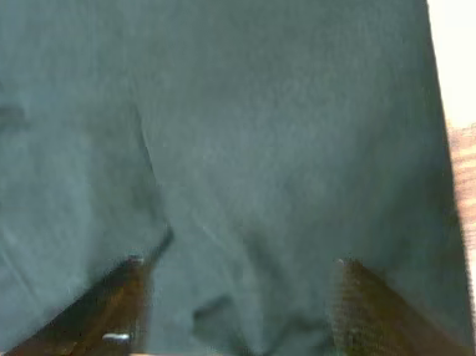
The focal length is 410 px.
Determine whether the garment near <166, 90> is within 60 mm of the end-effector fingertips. nope
